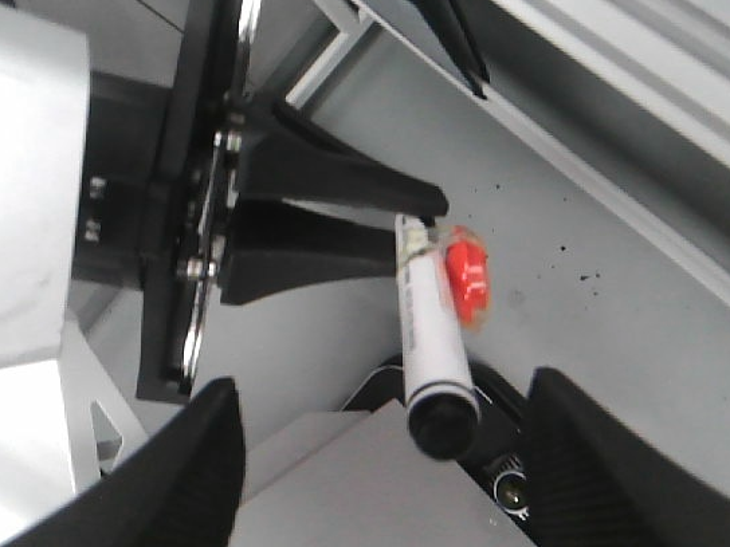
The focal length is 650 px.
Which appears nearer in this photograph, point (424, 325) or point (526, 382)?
point (424, 325)

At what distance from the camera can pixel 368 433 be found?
32.09 inches

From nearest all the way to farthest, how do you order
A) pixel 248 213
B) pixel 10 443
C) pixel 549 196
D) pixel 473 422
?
pixel 473 422 < pixel 248 213 < pixel 10 443 < pixel 549 196

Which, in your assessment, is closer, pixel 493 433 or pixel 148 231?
pixel 148 231

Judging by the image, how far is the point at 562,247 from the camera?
102.7 cm

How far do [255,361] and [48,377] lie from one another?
32.10 inches

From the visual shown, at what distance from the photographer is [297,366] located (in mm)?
1199

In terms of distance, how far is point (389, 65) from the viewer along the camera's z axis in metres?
1.217

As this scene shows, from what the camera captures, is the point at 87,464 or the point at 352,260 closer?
the point at 352,260

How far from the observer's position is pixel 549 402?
4.05 inches

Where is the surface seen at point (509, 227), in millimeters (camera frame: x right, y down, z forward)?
(237, -76, 1070)

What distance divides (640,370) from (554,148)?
0.495 m

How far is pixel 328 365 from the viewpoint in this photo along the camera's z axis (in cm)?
117.4

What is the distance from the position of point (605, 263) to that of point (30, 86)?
967mm

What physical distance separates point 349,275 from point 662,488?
0.155 metres

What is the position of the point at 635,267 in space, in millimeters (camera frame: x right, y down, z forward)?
(404, -9, 975)

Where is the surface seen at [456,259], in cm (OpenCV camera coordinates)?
(2.7, -0.4, 19.3)

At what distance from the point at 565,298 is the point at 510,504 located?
32.8 centimetres

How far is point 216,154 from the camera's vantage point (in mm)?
202

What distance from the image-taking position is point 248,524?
61.6cm

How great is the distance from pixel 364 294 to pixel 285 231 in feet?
3.115

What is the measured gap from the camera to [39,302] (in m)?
0.146

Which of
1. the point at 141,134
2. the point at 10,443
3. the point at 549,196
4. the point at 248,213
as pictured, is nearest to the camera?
the point at 141,134
